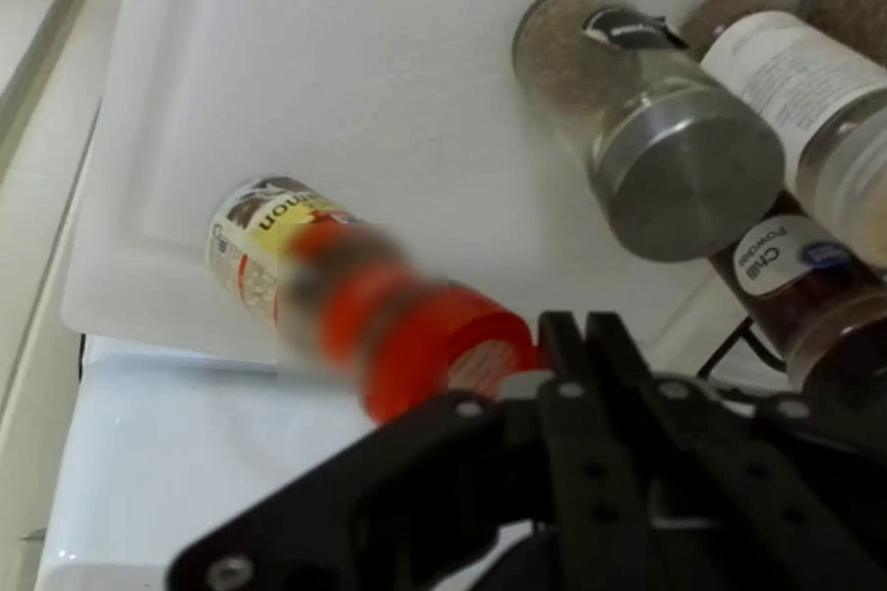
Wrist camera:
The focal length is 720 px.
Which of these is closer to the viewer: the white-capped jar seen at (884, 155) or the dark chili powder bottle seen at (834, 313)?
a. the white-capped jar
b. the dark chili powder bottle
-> a
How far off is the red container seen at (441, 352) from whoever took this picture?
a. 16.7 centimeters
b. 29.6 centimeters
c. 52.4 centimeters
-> a
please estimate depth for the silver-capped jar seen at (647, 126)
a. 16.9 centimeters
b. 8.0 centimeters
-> a
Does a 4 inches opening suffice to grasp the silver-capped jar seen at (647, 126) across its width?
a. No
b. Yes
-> b
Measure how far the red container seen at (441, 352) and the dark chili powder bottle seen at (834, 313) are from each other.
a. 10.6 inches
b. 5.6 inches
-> b
